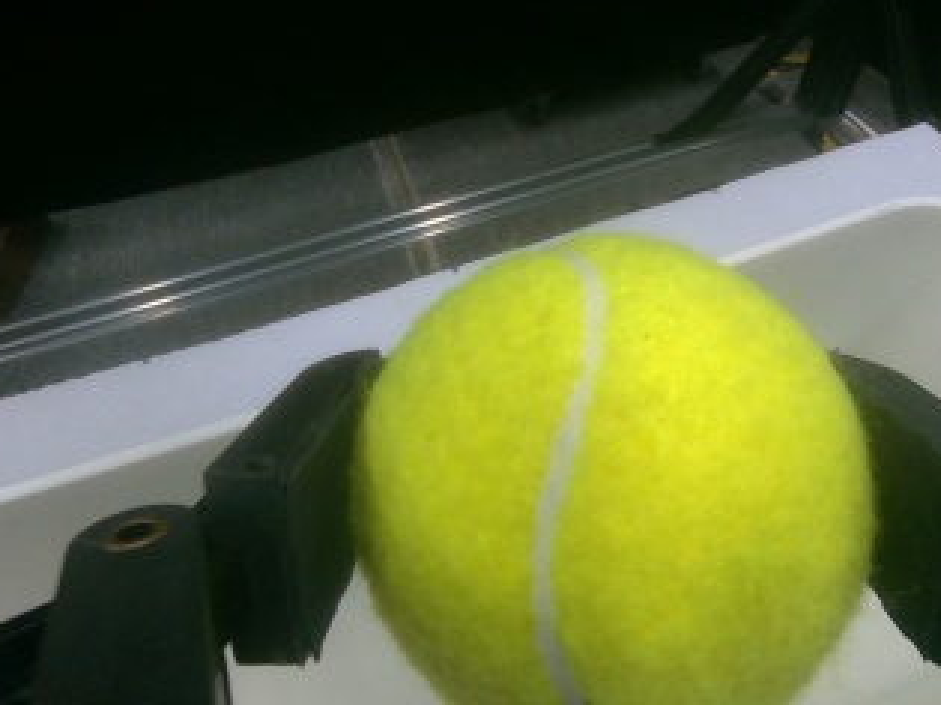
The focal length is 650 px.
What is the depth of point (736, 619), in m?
0.065
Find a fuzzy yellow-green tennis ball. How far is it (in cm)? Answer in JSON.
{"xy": [613, 518], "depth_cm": 6.4}
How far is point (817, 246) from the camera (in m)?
0.153
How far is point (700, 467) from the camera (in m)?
0.066
